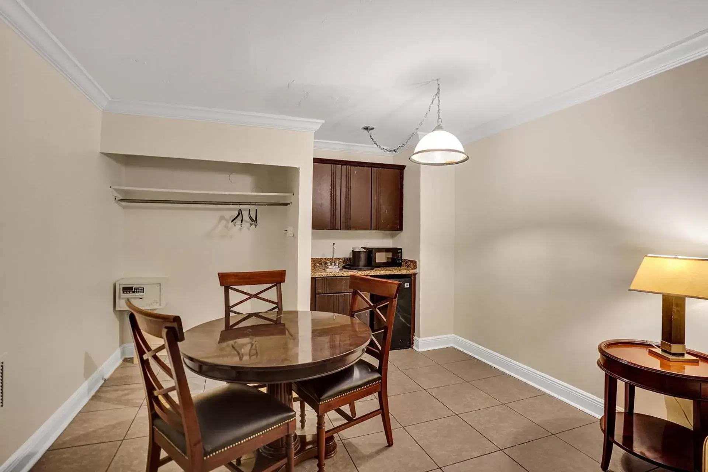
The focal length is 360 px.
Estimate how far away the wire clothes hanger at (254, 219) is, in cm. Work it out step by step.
Endpoints: (255, 208), (255, 227)
Physical size ≈ 22.0 cm
Size in the image = 227 - 208 = 19 px
Depth = focal length * physical size / size in the image = 360 * 22.0 / 19 = 416.8 cm
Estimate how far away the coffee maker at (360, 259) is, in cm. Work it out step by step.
Endpoints: (343, 266), (373, 266)
Physical size ≈ 36.1 cm
Size in the image = 373 - 343 = 30 px
Depth = focal length * physical size / size in the image = 360 * 36.1 / 30 = 433.2 cm
